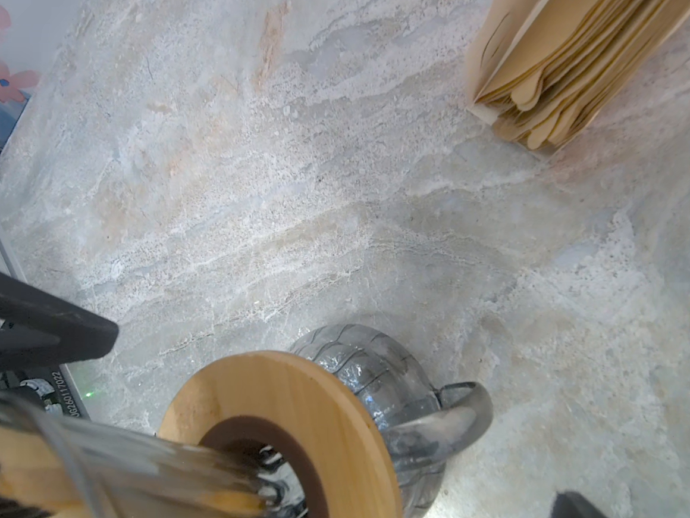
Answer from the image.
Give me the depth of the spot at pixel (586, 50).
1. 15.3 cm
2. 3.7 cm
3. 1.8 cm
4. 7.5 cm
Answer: 1
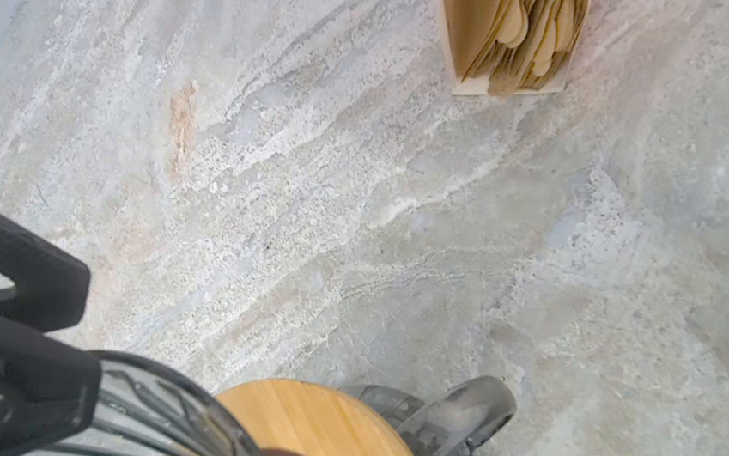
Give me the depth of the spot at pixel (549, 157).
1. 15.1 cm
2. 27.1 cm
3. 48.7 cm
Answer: 2
